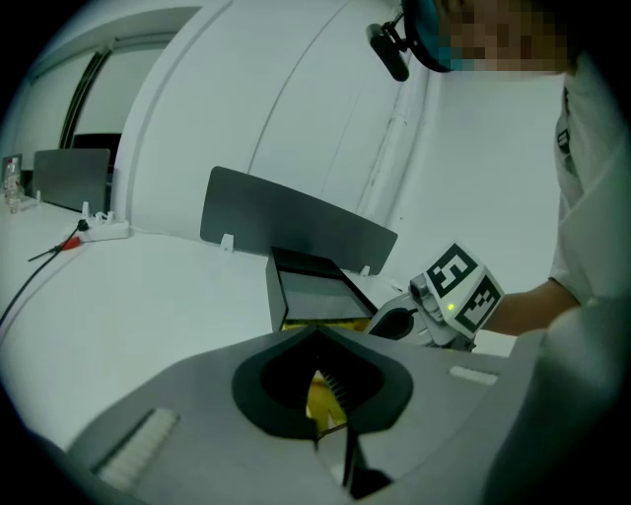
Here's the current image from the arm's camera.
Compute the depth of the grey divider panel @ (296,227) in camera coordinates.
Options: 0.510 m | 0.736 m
0.510 m

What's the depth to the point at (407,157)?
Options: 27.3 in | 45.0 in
27.3 in

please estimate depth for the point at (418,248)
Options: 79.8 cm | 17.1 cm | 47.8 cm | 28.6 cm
79.8 cm

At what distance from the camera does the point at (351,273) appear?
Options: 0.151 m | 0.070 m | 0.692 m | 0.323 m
0.692 m

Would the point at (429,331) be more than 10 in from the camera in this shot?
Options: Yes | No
No

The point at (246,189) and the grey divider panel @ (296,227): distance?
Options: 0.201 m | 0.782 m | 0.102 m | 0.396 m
0.201 m

